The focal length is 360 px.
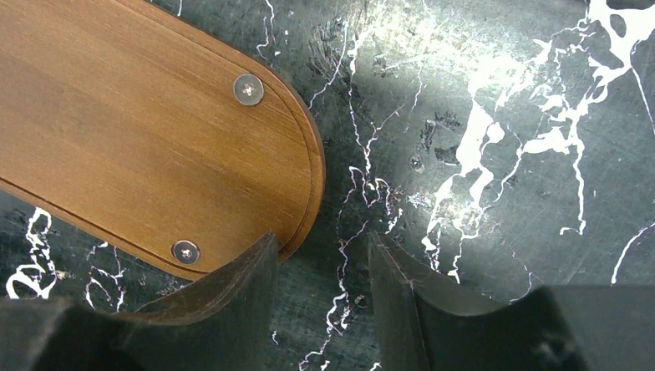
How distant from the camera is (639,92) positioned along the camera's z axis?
0.148 metres

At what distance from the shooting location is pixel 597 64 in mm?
147

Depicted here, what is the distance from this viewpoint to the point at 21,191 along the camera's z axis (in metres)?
0.157

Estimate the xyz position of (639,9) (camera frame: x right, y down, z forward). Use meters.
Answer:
(0.121, -0.068, 0.140)

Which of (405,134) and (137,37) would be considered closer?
(137,37)

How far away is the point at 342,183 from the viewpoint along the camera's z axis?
17.1cm

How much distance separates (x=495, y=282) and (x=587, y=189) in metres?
0.060

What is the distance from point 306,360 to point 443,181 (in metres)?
0.125

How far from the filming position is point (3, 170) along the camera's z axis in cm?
15.7

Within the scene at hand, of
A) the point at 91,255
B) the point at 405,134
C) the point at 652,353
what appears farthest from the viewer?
the point at 91,255

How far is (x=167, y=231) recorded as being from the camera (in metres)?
0.156

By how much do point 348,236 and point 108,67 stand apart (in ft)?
0.408

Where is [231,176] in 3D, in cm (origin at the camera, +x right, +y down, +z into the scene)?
(-3.9, -0.3, 14.6)

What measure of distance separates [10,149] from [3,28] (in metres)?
0.048

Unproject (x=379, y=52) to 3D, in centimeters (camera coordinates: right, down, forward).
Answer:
(2.2, -5.6, 15.3)

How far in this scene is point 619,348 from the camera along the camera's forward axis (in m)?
0.030

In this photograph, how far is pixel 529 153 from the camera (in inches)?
6.25

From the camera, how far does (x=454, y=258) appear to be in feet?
0.577

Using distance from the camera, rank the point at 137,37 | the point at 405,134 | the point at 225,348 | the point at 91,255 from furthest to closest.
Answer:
the point at 91,255 > the point at 405,134 > the point at 137,37 > the point at 225,348

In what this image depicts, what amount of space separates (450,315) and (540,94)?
0.429 ft

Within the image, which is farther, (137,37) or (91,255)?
(91,255)

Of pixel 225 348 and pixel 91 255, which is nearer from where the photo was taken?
pixel 225 348

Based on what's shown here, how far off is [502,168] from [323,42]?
3.79 inches
